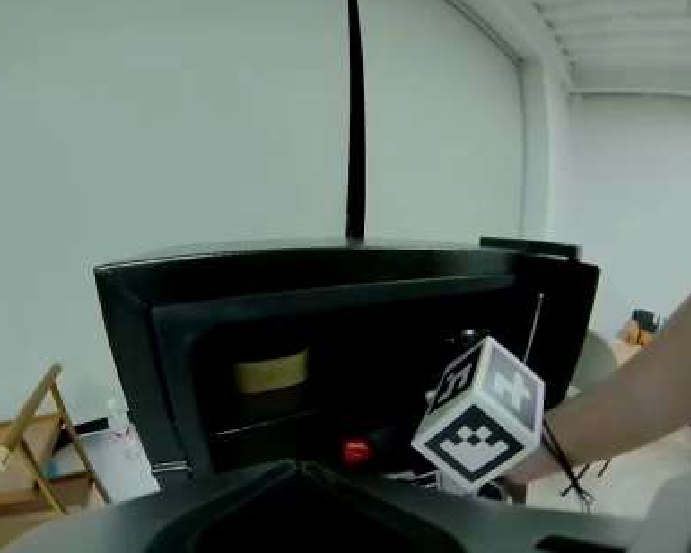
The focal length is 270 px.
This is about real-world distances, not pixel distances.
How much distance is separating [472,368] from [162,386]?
19.9 centimetres

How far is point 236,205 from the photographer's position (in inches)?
34.03

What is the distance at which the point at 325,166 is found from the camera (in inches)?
41.76

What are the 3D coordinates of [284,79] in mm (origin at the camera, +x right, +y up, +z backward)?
(-194, 730, -902)

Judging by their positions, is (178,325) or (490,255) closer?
(178,325)

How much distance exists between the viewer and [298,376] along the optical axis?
314 millimetres

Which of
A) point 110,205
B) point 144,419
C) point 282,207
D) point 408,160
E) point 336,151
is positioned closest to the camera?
point 144,419

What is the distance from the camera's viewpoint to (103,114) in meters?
0.56

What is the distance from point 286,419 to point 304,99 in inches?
42.86

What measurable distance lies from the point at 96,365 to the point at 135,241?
1.403 feet

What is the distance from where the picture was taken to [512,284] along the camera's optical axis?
252 mm

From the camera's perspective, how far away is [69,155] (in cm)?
52.0

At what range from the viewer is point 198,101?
0.73 m

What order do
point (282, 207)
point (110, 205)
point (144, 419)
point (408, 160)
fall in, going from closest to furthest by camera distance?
1. point (144, 419)
2. point (110, 205)
3. point (282, 207)
4. point (408, 160)

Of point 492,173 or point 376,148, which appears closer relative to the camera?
point 376,148

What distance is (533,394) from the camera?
0.583 ft

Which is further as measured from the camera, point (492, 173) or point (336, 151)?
point (492, 173)

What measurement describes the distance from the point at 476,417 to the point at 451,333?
165mm

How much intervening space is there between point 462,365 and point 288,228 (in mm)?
883

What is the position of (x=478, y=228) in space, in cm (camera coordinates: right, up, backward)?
(87.8, 33.0, -178.2)

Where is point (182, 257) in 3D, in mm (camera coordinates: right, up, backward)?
(-71, 11, -107)

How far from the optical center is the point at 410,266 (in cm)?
17.5

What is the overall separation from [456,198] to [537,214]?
1.13 m
